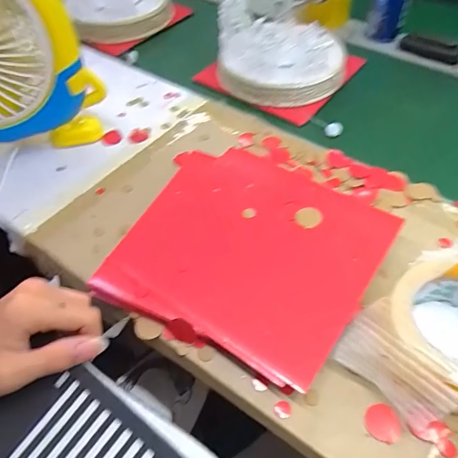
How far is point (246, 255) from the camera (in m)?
0.402
